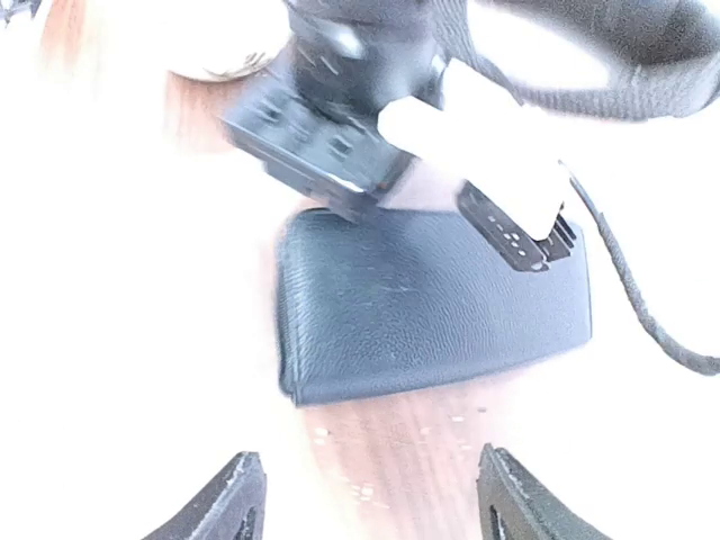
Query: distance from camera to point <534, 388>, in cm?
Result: 25.9cm
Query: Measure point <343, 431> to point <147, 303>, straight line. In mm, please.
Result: 137mm
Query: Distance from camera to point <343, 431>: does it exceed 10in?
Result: Nope
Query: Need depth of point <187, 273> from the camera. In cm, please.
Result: 20.5cm
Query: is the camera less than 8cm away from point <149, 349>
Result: Nope
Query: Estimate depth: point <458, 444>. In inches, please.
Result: 9.1in
